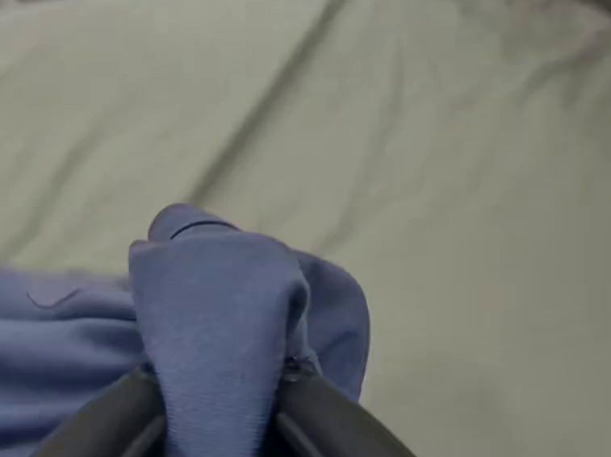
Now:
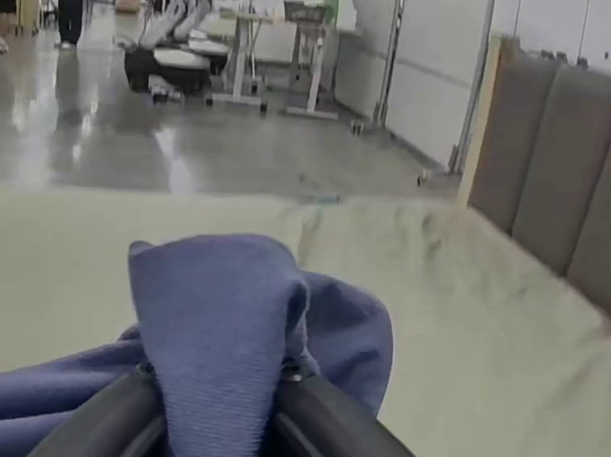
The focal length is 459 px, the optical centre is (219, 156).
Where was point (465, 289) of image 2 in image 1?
[490, 0]
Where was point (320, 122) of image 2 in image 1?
out of view
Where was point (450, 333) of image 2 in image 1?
[470, 22]
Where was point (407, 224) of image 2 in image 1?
out of view
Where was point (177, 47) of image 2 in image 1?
out of view
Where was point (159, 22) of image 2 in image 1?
out of view
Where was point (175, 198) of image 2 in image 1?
out of view
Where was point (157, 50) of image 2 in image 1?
out of view
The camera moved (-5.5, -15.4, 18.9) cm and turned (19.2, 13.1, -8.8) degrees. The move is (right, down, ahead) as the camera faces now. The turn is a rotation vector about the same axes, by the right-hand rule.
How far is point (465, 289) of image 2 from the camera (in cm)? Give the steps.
In image 1: (490, 0)
Lens distortion: too large to triangulate
Estimated depth: about 59.7 cm
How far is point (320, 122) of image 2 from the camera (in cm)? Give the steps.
In image 1: out of view, so can't triangulate
Estimated depth: about 353.8 cm
